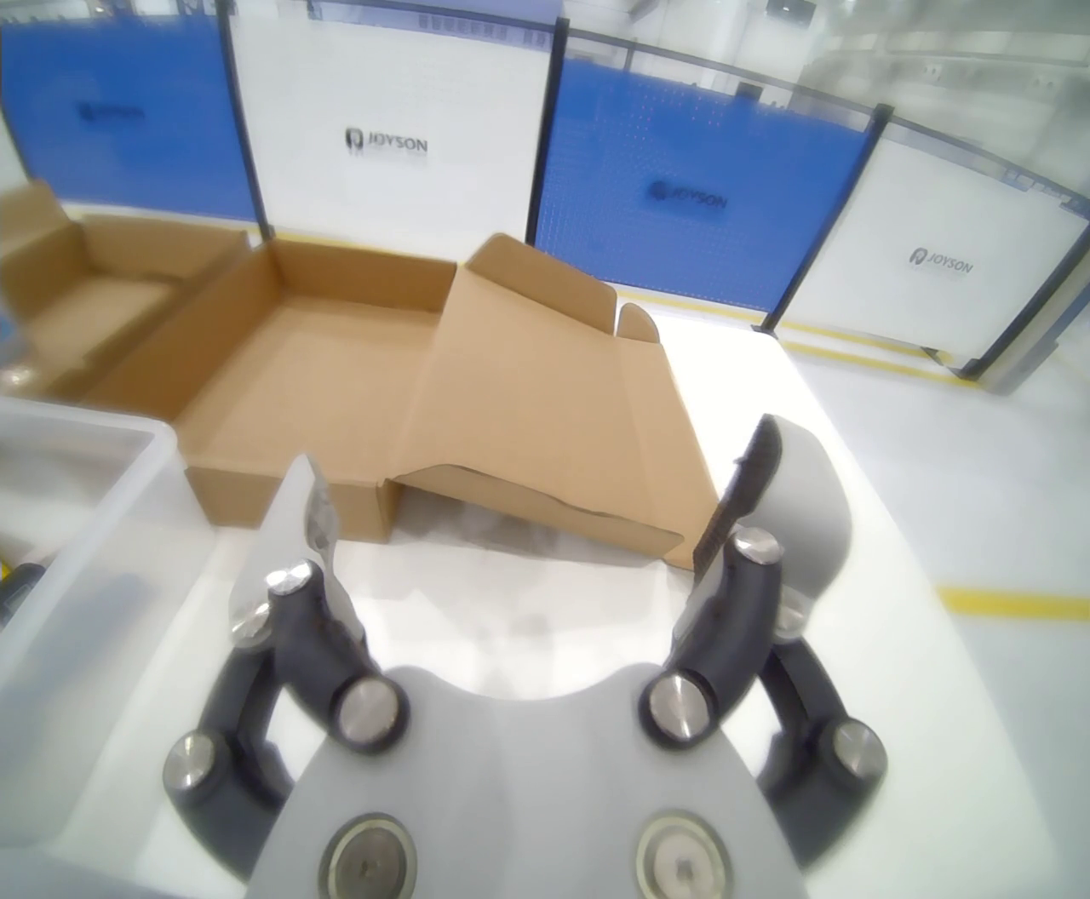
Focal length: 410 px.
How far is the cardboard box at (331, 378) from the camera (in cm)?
35.8
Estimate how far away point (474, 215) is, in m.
2.170
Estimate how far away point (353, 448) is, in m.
0.342
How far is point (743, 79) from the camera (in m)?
1.694
